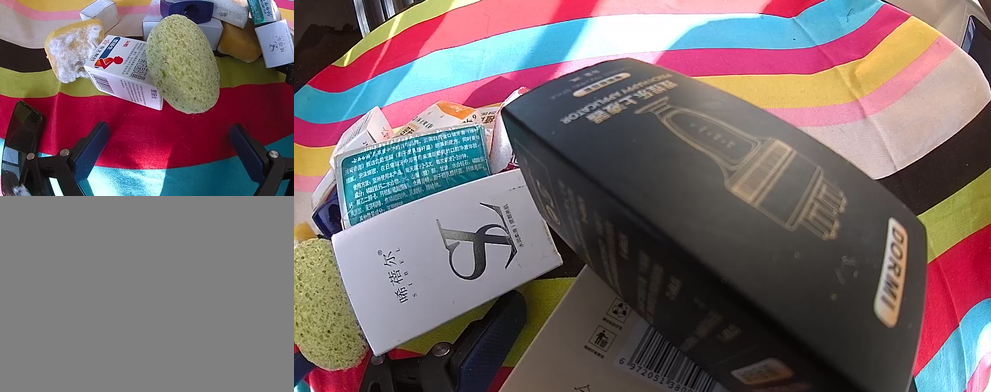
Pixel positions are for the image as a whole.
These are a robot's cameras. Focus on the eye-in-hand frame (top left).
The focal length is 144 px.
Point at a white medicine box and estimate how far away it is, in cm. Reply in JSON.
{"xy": [123, 74], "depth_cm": 9.6}
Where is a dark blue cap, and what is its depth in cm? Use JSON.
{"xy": [187, 8], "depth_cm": 12.6}
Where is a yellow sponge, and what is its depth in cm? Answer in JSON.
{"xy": [73, 50], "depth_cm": 10.8}
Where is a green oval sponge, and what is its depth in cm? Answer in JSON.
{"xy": [183, 67], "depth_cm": 8.6}
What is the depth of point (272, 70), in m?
0.15
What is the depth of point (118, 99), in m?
0.12
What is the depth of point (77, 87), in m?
0.13
